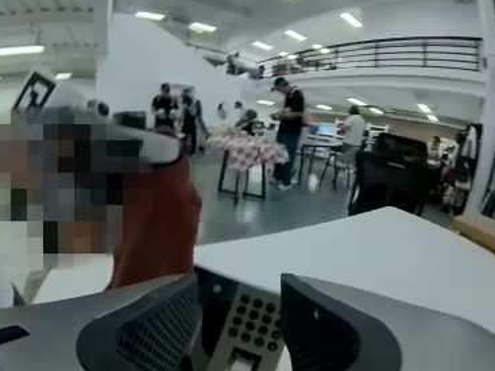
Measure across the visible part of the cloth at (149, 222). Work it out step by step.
True size ~ 6.8 cm
Edges: (122, 218), (197, 229)
Apparent size = sqrt((197 - 122)**2 + (229 - 218)**2) = 76 px
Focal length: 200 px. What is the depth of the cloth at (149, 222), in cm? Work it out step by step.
Depth = focal length * true size / apparent size = 200 * 6.8 / 76 = 17.9 cm
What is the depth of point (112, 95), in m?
3.542
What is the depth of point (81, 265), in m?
0.311
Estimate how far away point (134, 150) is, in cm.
16.8
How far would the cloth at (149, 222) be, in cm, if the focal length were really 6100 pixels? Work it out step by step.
Depth = focal length * true size / apparent size = 6100 * 6.8 / 76 = 545.8 cm
